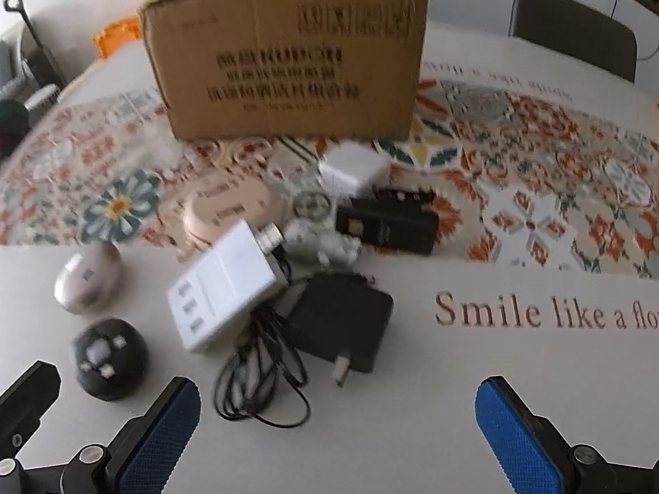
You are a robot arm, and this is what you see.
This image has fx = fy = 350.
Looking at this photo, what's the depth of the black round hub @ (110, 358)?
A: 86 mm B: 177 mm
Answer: B: 177 mm
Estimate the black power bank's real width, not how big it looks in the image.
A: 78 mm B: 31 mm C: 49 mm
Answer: B: 31 mm
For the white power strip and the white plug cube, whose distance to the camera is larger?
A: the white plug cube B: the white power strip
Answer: A: the white plug cube
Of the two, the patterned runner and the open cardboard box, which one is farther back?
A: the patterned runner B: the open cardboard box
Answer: A: the patterned runner
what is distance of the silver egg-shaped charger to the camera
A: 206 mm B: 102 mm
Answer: A: 206 mm
